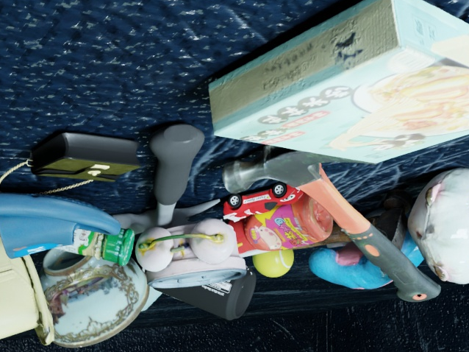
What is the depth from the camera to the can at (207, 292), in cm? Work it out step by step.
Opposite edges: (146, 272), (244, 311)
Real size parallel to the image plane ≈ 14.8 cm
Apparent size = √((244 − 146)² + (311 − 272)²) = 105 px
Focal length ≈ 670 px
Depth = focal length × real size / apparent size = 670 × 14.8 / 105 = 94.4 cm
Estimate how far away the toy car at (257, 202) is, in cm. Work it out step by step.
Opposite edges: (223, 218), (302, 192)
Real size parallel to the image plane ≈ 9.5 cm
Apparent size = √((302 − 223)² + (218 − 192)²) = 83 px
Depth = focal length × real size / apparent size = 670 × 9.5 / 83 = 76.7 cm
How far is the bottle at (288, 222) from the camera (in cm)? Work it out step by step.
Opposite edges: (237, 249), (329, 213)
Real size parallel to the image plane ≈ 12.3 cm
Apparent size = √((329 − 237)² + (249 − 213)²) = 99 px
Depth = focal length × real size / apparent size = 670 × 12.3 / 99 = 83.2 cm
